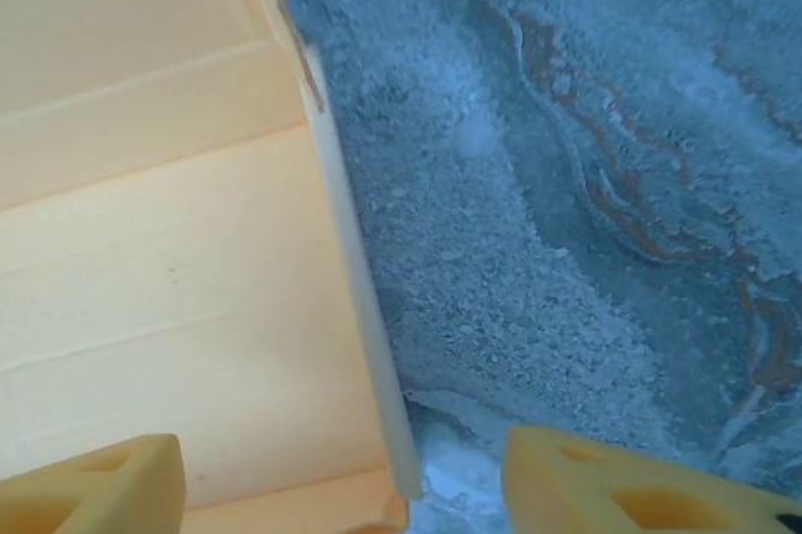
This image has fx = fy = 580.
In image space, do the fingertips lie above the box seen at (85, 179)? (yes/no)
no

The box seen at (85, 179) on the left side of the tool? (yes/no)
yes

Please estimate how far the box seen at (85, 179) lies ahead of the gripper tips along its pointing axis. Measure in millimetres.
94

